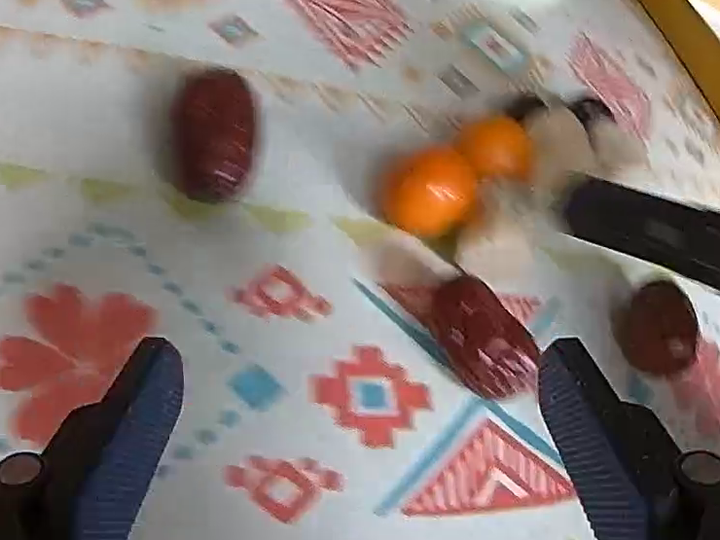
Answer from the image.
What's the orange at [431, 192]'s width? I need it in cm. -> 3.3
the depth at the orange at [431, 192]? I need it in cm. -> 20.1
